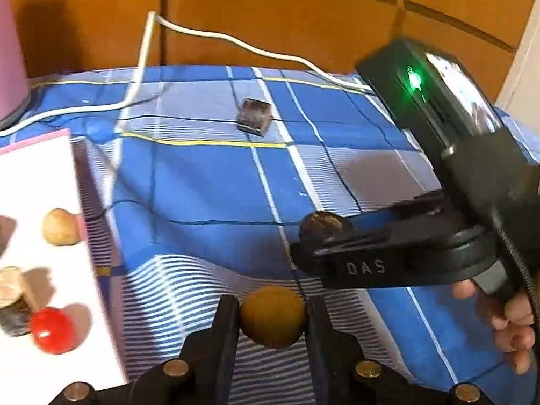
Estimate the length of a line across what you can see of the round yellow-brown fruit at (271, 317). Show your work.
Physical size ~ 2.2 cm
Edge pixels: (264, 345), (280, 286)
Size in the image = sqrt((280 - 264)**2 + (345 - 286)**2) = 61 px
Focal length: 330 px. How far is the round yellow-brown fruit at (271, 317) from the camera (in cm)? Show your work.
Depth = focal length * physical size / size in the image = 330 * 2.2 / 61 = 11.9 cm
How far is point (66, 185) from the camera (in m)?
0.233
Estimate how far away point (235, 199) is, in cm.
26.3
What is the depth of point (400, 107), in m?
0.119
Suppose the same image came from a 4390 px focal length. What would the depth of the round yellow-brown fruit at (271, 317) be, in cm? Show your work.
Depth = focal length * physical size / size in the image = 4390 * 2.2 / 61 = 158.3 cm
